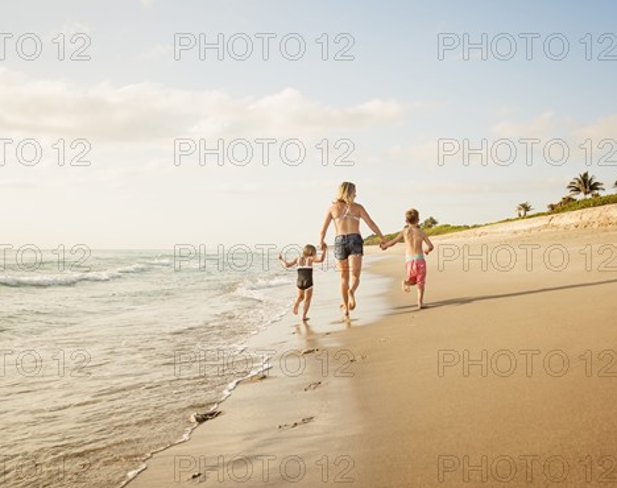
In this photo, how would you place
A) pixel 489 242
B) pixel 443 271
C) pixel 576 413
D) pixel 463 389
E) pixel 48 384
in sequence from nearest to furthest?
pixel 576 413 → pixel 463 389 → pixel 48 384 → pixel 443 271 → pixel 489 242

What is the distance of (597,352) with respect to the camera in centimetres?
430

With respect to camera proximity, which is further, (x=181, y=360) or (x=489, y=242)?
(x=489, y=242)

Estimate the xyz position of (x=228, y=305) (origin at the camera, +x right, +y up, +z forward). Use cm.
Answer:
(-229, -176, 1350)

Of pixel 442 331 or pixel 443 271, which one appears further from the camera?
pixel 443 271

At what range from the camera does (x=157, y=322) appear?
10.4 meters

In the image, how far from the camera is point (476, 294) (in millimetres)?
9791

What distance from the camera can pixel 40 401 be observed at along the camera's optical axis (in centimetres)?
487

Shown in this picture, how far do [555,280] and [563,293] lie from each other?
2297 millimetres

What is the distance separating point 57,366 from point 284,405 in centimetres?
402

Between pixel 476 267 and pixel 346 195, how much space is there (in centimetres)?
956

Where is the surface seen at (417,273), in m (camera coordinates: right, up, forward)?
(2.12, -0.58, 9.21)

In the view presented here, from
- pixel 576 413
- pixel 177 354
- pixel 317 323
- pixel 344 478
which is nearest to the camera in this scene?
pixel 344 478

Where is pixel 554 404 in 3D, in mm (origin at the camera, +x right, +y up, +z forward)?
(1653, -1079, 3204)

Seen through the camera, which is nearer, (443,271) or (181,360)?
(181,360)

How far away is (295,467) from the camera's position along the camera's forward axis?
9.04 ft

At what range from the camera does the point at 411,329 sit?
274 inches

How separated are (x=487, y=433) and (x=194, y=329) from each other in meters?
7.35

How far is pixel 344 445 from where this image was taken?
3.02m

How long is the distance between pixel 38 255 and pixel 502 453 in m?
65.5

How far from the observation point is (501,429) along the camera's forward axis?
2891mm

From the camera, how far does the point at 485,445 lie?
270 centimetres

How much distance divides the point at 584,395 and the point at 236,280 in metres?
22.1
